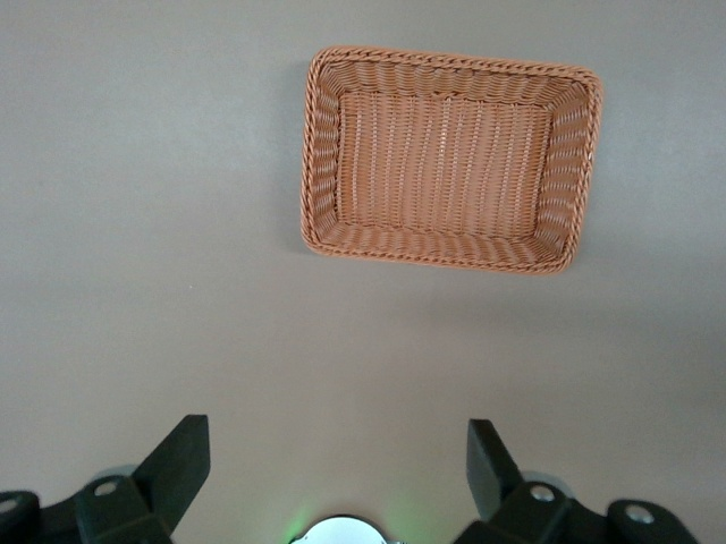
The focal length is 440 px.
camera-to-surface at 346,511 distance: 71.4 cm
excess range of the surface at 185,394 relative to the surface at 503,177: 9.0 cm
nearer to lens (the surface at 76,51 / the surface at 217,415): the surface at 76,51
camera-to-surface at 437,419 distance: 67.2 cm
